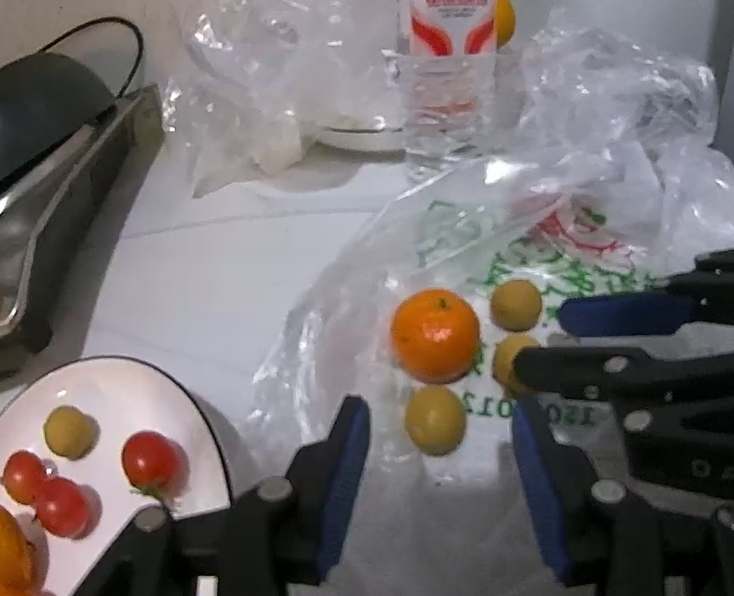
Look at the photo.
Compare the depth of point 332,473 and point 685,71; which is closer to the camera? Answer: point 332,473
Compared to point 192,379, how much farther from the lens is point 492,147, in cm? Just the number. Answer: 5.9
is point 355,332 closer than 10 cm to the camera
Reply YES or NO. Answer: NO
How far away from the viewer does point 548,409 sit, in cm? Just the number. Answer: 17.3
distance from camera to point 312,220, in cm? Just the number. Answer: 30.7
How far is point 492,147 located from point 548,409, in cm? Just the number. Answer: 18.2
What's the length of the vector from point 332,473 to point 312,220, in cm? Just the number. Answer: 24.1
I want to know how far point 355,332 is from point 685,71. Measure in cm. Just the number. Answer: 25.5
